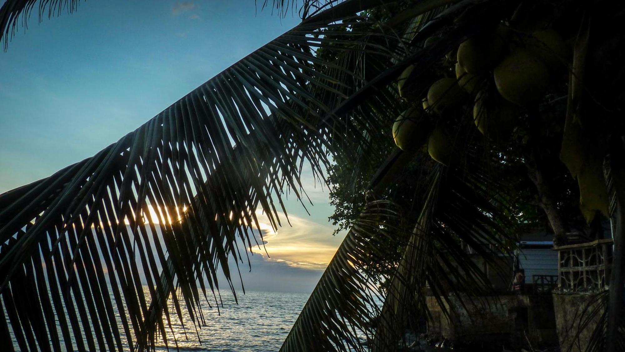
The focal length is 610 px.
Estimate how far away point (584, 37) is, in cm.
233.4
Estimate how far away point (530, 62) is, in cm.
232.6
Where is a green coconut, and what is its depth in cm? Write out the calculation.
Pixel: (522, 78)
Edge pixels: (504, 58), (539, 99)
Apparent span = sqrt((539 - 504)^2 + (99 - 58)^2) = 54 px
Real span: about 20.8 cm
Distance from the camera = focal length * real span / apparent span = 610 * 20.8 / 54 = 235.0 cm
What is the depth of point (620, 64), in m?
2.35
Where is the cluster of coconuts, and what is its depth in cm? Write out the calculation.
Pixel: (472, 71)
Edge pixels: (393, 137), (562, 38)
Apparent span = sqrt((562 - 393)^2 + (137 - 38)^2) = 196 px
Real span: about 76.4 cm
Distance from the camera = focal length * real span / apparent span = 610 * 76.4 / 196 = 237.8 cm
